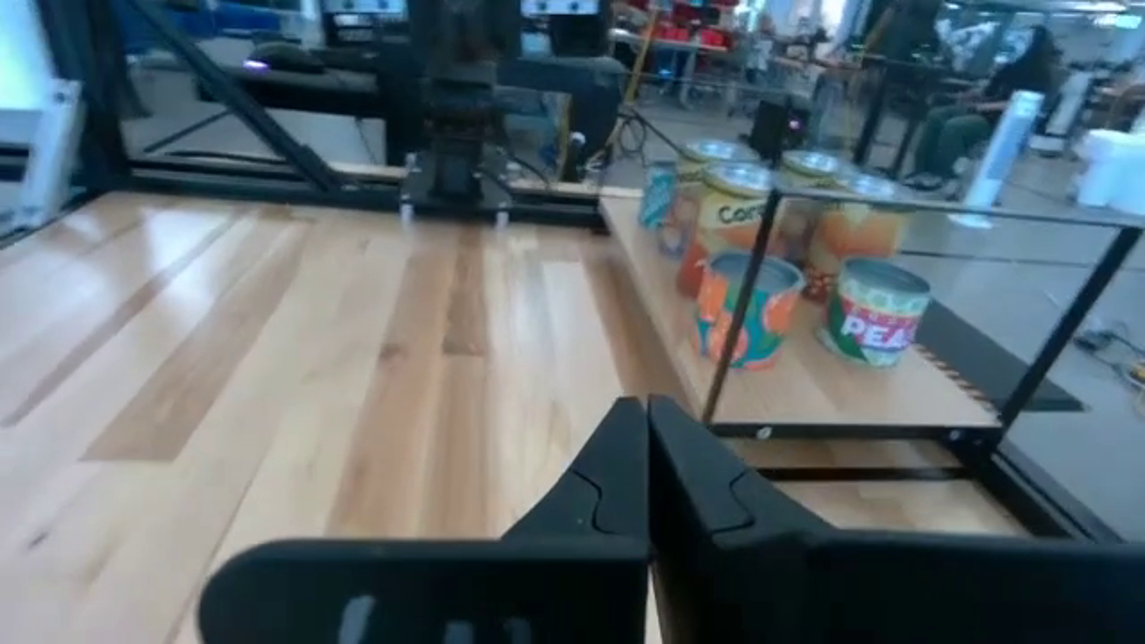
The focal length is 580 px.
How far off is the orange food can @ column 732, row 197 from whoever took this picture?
Maybe 43.2 cm.

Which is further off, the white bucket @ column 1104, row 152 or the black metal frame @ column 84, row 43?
The white bucket lies farther out.

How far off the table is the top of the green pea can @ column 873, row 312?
Its top is 10.2 cm up.

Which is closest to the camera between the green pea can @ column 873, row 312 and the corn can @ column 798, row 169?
the green pea can

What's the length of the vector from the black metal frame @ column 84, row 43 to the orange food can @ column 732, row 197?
That's roughly 63.7 cm.

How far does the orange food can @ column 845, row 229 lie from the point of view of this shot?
47.9 cm, roughly.

